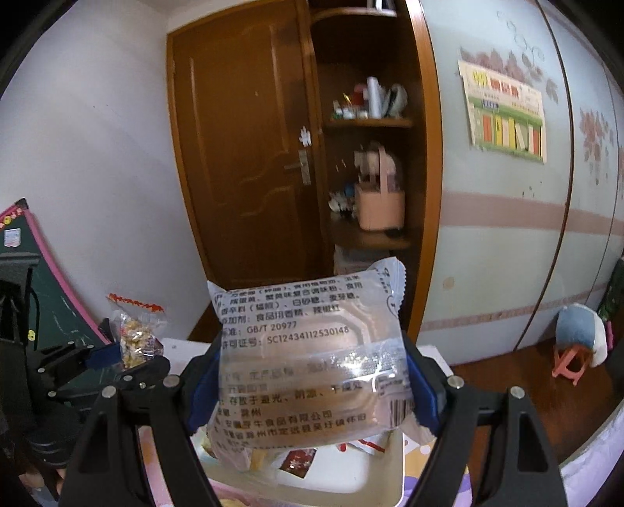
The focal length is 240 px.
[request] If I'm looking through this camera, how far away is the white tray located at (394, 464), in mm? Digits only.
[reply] 208
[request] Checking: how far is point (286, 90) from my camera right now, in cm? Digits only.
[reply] 101.3
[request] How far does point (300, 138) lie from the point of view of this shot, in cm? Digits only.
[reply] 115.1
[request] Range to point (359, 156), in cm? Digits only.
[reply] 94.0
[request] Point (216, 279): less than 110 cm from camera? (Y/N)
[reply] N
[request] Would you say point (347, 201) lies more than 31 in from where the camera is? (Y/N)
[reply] Y
